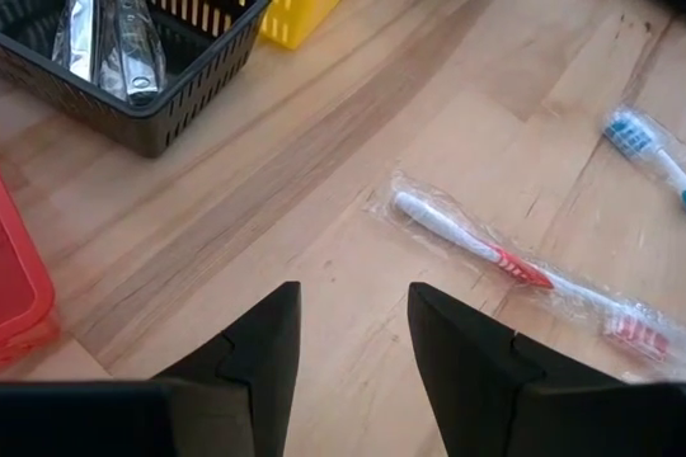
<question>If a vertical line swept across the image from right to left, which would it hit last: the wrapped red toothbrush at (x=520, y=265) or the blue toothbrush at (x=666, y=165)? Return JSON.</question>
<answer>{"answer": "the wrapped red toothbrush"}</answer>
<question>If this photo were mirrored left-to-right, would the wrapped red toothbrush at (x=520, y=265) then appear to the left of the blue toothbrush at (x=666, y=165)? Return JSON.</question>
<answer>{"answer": "no"}</answer>
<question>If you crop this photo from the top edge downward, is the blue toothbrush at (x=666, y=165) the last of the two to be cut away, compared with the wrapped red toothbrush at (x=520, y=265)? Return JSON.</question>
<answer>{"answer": "no"}</answer>
